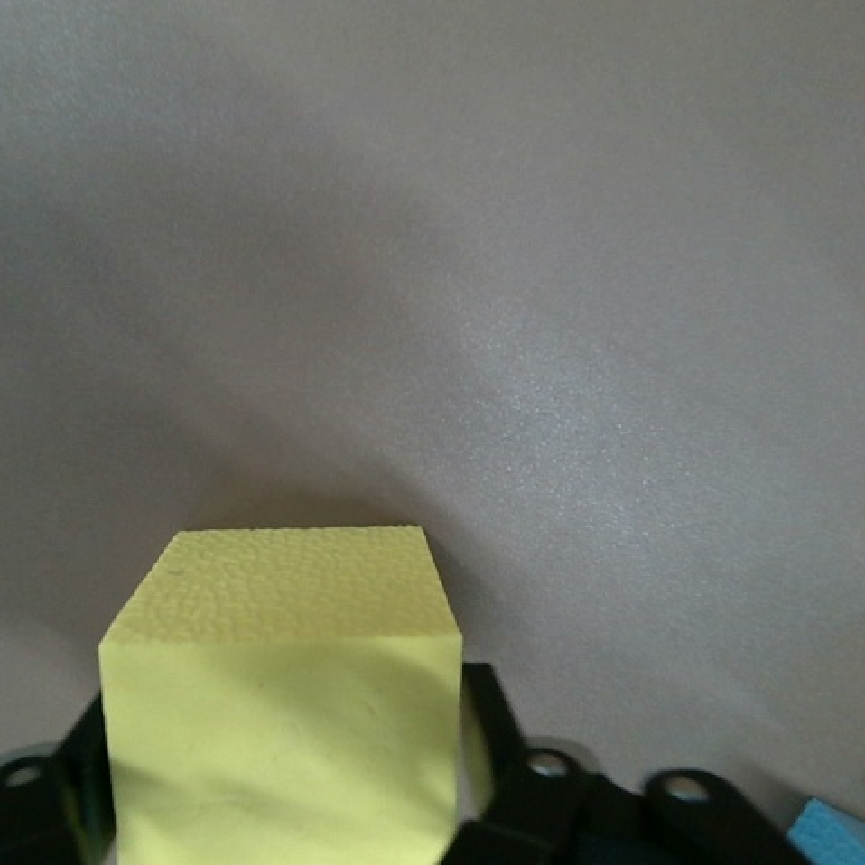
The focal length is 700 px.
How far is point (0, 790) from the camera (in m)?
0.106
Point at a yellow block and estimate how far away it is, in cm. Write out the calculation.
Pixel: (280, 663)
Edge pixels: (103, 697), (457, 697)
Apparent size = 457 - 103 = 354 px
Real size ~ 5.8 cm
Depth = focal length * real size / apparent size = 700 * 5.8 / 354 = 11.5 cm
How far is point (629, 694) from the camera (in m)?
0.181
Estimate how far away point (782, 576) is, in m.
0.176
